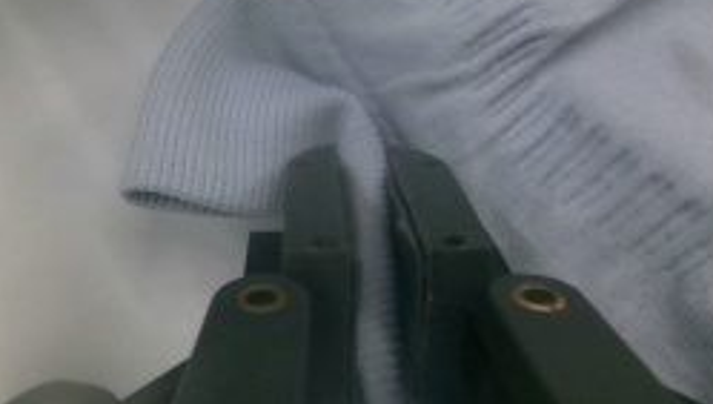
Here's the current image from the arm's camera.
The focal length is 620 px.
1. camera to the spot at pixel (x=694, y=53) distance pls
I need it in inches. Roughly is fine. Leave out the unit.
4
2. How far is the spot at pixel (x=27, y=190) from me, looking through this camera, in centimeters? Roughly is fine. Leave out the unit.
12
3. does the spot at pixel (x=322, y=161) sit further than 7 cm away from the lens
Yes.
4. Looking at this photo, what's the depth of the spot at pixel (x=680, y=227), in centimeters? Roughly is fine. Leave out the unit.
9
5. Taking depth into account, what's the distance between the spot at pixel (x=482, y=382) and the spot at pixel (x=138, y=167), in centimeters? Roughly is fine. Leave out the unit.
6
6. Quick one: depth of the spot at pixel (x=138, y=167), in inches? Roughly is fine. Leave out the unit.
4
